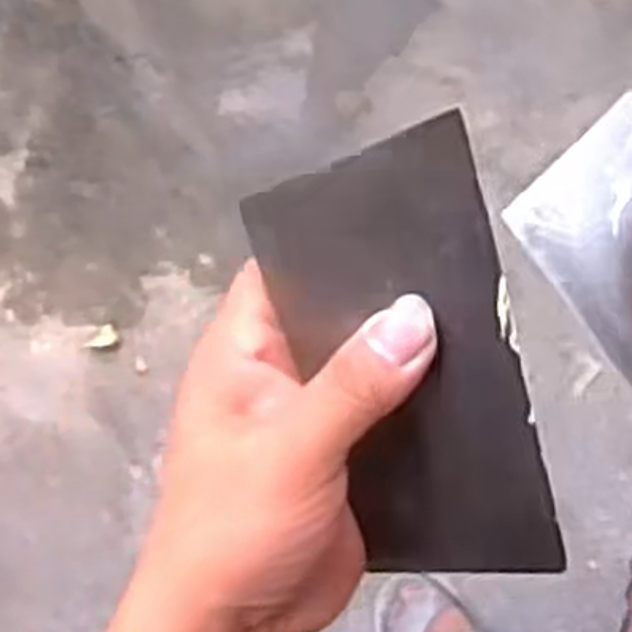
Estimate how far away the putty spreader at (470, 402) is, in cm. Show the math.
Edges: (383, 139), (491, 572)
Physical size: about 13.2 cm
Apparent size = sqrt((491 - 383)^2 + (572 - 139)^2) = 446 px
Focal length: about 1180 px
Distance from the camera = focal length * physical size / apparent size = 1180 * 13.2 / 446 = 34.9 cm
